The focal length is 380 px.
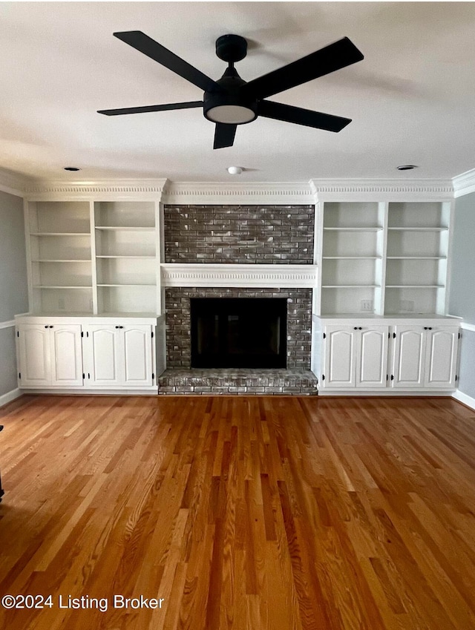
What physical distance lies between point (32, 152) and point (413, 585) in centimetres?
408

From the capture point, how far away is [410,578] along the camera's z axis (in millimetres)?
1852

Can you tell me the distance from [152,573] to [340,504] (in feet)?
4.00

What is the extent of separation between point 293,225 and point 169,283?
5.68ft

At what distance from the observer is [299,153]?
3369mm

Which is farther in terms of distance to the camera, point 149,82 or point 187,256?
point 187,256

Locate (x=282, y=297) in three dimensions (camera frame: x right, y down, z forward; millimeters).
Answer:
(579, -220, 4891)

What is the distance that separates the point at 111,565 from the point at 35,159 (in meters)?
3.41

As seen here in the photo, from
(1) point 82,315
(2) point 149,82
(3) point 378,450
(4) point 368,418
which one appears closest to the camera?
(2) point 149,82

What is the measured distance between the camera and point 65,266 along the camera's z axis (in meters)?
4.94

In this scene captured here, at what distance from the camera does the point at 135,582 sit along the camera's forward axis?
1.82 m

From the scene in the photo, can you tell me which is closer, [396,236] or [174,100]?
[174,100]

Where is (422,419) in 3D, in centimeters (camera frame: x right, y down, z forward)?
(189, 107, 387)

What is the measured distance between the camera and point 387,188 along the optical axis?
447 cm

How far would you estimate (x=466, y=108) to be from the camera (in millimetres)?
2387

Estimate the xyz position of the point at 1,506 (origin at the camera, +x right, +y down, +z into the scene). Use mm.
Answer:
(-1495, 1211, 2400)

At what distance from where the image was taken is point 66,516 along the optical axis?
230 cm

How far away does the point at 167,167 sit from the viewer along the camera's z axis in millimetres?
3889

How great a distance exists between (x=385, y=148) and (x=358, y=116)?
834mm

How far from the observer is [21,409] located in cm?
412

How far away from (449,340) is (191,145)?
3.52 m

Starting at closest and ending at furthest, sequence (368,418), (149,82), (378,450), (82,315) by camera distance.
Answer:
(149,82) → (378,450) → (368,418) → (82,315)

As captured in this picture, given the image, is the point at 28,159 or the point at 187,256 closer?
the point at 28,159
